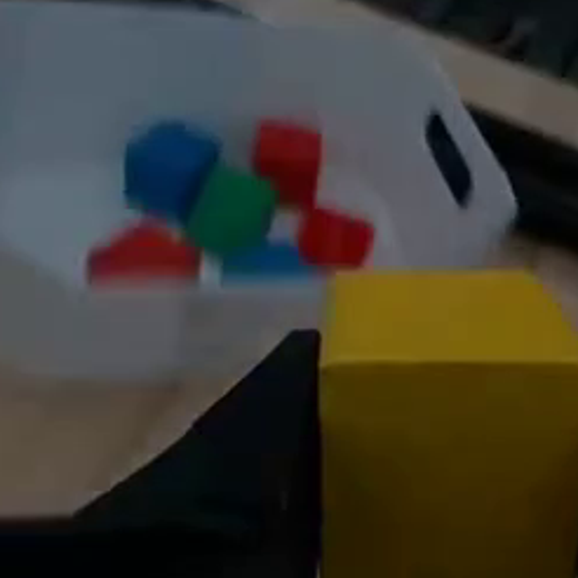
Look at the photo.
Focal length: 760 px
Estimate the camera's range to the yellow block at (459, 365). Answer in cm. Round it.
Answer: 8 cm
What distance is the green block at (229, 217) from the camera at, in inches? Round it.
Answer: 12 in
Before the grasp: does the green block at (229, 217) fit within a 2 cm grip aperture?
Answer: No
